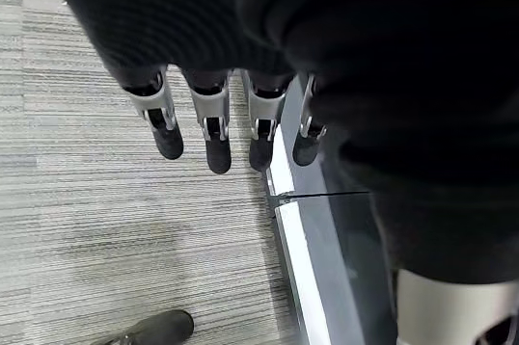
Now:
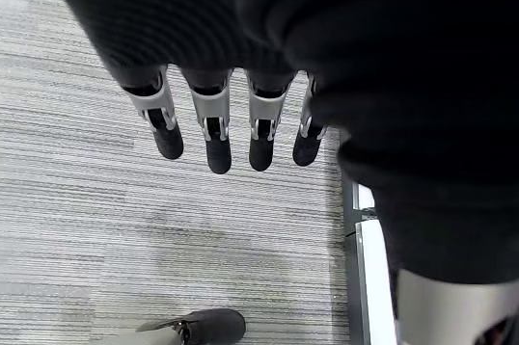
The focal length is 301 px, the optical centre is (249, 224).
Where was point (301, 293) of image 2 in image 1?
[241, 279]
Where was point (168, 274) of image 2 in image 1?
[105, 290]
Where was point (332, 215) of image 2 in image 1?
[257, 200]
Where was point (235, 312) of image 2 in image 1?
[181, 311]
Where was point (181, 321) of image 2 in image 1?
[128, 334]
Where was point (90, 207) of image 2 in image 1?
[2, 239]
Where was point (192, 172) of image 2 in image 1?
[108, 182]
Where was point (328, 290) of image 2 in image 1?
[264, 270]
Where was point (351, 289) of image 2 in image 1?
[282, 265]
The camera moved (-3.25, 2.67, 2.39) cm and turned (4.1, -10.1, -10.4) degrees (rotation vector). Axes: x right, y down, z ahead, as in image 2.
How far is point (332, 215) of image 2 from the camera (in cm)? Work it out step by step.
In image 1: (257, 200)
Lens distortion: small
Corrected for the turn = (257, 200) rotated by (-4.1, 10.1, 10.4) degrees = (313, 228)
Shift in x = 313 - 332 = -19 px
Pixels from centre = 313 - 249 = 64 px
Depth = (focal length * move right - pixels from centre * move ahead) / shift = (301 * (-3.25) - 64 * 2.39) / (-19) = (-978.25 - 152.96) / (-19) = -1131.21 / (-19) = 59.5 cm
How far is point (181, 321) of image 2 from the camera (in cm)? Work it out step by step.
In image 1: (128, 334)
Lens distortion: small
Corrected for the turn = (128, 334) rotated by (-4.1, 10.1, 10.4) degrees = (165, 333)
Shift in x = 165 - 181 = -16 px
Pixels from centre = 165 - 249 = -84 px
Depth = (focal length * move right - pixels from centre * move ahead) / shift = (301 * (-3.25) - (-84) * 2.39) / (-16) = (-978.25 - (-200.76)) / (-16) = -777.49 / (-16) = 48.6 cm
